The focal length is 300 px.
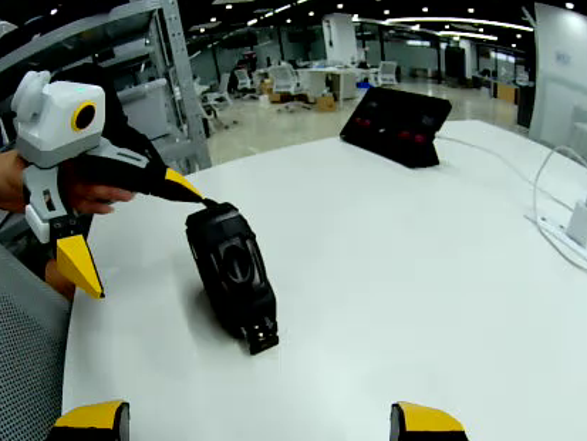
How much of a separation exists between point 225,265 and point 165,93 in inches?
41.13

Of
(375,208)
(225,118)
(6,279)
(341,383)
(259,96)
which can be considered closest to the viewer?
(341,383)

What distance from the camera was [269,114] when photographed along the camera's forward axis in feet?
12.792

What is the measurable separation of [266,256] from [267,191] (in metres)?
0.147

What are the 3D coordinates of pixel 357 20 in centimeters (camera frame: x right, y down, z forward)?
(135.3, -395.5, 490.7)

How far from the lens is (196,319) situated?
229mm

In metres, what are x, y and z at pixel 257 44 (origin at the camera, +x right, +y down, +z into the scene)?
(-0.592, -3.486, 5.195)

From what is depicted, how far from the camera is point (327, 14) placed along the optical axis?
466.0 centimetres

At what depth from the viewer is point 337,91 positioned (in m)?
3.948

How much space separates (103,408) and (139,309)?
18.6 cm

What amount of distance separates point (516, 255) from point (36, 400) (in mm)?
508

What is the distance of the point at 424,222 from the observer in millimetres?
335

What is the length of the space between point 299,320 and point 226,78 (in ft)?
16.615

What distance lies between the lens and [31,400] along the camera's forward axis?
0.487 feet

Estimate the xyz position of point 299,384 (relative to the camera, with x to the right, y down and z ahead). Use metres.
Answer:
(0.006, 0.107, 0.177)

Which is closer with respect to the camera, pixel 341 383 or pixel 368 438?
pixel 368 438

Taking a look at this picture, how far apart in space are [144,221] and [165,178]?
0.528 feet

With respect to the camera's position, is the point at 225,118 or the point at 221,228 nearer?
the point at 221,228

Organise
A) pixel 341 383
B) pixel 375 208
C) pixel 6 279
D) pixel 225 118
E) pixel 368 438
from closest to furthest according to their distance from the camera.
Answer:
pixel 368 438 → pixel 341 383 → pixel 6 279 → pixel 375 208 → pixel 225 118

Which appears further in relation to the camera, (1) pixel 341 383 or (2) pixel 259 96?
(2) pixel 259 96

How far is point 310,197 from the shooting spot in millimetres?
399

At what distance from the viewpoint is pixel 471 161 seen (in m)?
0.511

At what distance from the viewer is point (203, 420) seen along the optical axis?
0.505 feet
